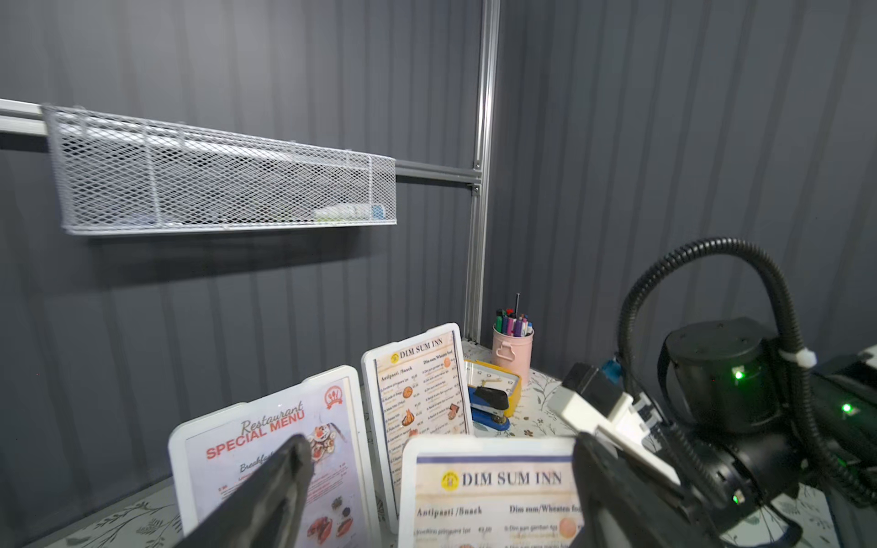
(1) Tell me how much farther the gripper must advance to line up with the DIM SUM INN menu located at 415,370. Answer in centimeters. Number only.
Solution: 25.6
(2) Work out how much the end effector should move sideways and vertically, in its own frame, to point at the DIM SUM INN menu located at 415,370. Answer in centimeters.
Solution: left by 3.1 / down by 21.1
